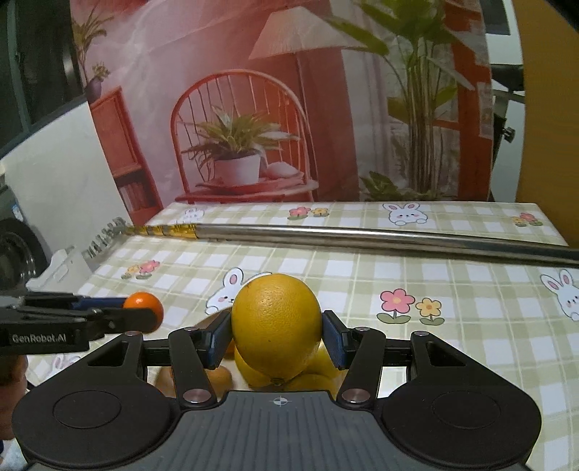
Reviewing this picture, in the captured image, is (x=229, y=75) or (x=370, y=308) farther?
(x=229, y=75)

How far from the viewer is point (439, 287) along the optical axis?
0.305 metres

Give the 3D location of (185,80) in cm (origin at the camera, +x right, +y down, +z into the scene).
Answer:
(-27.1, -50.0, 63.1)

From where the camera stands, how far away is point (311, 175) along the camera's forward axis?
0.747m

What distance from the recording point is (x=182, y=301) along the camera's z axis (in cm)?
38.3

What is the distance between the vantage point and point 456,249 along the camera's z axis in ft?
1.089

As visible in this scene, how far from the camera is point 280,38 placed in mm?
520

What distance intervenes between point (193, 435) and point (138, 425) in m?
0.012

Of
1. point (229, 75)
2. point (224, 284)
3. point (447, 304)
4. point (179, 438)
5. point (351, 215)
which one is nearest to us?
point (179, 438)

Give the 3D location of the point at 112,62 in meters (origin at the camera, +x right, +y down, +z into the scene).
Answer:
(-0.560, -0.644, 0.602)

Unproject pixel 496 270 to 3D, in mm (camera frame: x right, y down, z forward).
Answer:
(310, 23, 296)

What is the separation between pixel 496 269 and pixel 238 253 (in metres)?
0.419

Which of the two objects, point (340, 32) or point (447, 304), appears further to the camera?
point (340, 32)

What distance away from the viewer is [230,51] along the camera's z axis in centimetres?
56.1

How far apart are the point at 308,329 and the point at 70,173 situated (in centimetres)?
158.5

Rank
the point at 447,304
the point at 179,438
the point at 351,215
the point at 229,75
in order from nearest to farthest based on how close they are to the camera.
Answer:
the point at 179,438, the point at 447,304, the point at 351,215, the point at 229,75

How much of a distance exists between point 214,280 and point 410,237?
302mm

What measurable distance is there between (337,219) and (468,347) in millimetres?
332

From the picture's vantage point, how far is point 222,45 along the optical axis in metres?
0.552

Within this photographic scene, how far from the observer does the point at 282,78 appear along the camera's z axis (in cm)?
59.1

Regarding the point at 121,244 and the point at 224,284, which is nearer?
the point at 224,284

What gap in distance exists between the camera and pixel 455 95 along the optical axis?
0.493 meters

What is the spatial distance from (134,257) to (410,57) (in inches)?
31.56
